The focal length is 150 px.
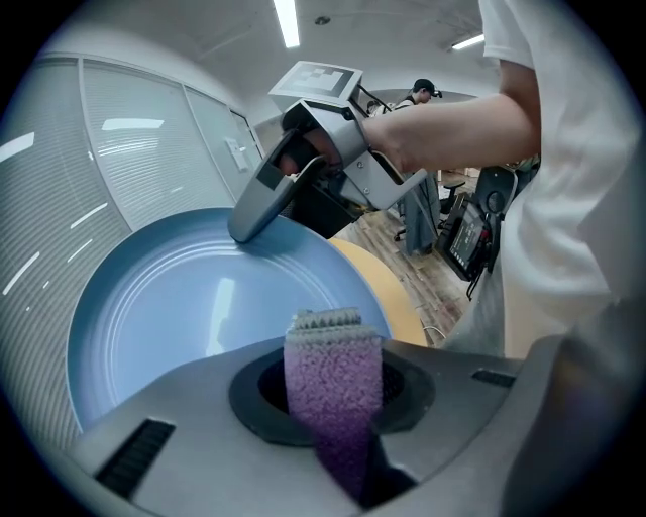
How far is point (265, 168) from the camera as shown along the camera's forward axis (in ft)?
0.327

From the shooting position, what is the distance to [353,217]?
152 mm

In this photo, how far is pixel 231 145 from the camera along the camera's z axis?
1.561m

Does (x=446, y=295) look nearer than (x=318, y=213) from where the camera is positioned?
No

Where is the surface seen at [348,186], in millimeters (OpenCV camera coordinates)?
(20, -59, 120)

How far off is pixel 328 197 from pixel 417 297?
45.28 inches

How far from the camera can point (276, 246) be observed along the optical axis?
0.136 metres

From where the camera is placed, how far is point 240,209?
11.2 cm

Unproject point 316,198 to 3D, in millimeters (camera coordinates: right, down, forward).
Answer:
(-8, -56, 141)

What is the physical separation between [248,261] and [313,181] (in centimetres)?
9.7

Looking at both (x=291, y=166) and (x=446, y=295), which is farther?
(x=446, y=295)

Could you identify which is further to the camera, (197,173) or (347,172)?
(197,173)

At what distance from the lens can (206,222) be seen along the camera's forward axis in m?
0.121

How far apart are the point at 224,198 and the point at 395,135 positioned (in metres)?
1.632

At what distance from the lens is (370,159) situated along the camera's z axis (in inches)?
4.22

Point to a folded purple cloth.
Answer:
(331, 380)

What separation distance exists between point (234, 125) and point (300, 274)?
2.924 meters

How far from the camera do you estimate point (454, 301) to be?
866 millimetres
